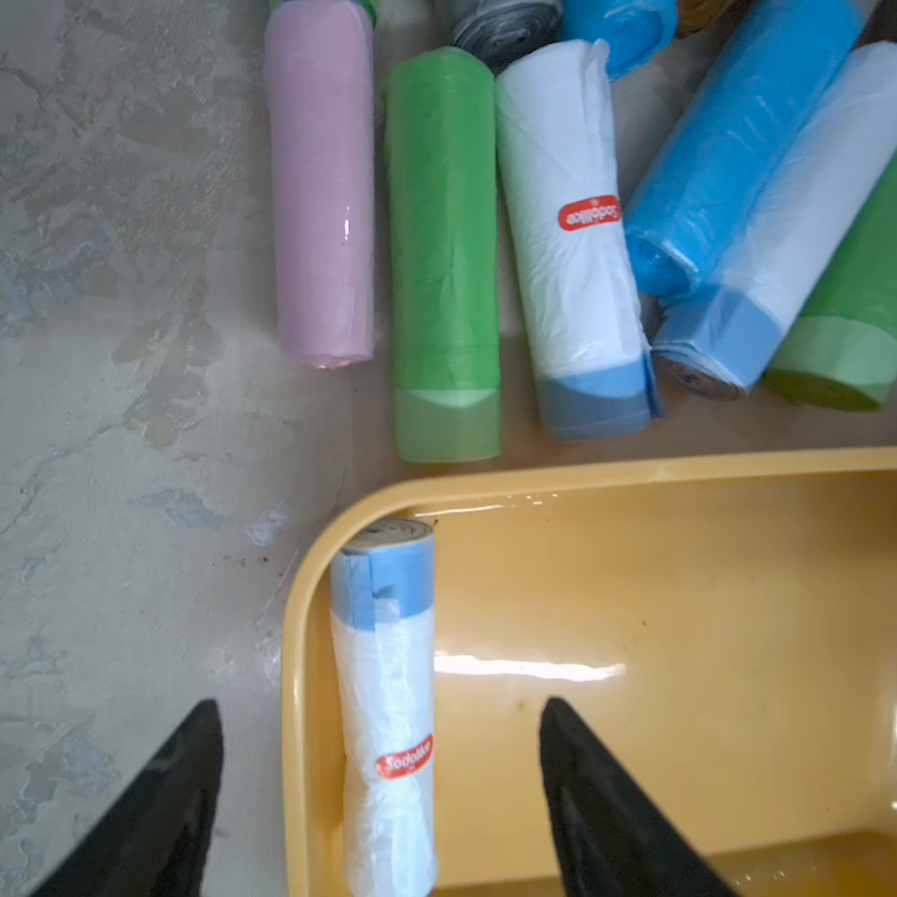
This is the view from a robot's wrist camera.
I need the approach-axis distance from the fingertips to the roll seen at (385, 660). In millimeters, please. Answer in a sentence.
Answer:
The remaining forward travel before the fingers are even with the roll is 79 mm.
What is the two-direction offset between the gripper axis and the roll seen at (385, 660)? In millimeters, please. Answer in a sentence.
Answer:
The sideways and vertical offset from the gripper's axis to the roll seen at (385, 660) is 1 mm right and 78 mm down.
